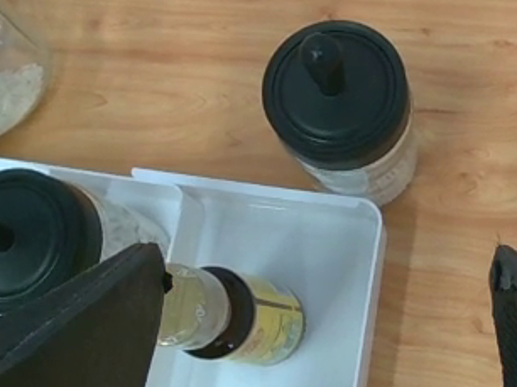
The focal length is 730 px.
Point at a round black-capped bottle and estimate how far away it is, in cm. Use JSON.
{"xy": [337, 85], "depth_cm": 29.5}
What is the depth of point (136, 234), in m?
0.350
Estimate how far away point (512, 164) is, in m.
0.398
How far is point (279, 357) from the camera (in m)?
0.363
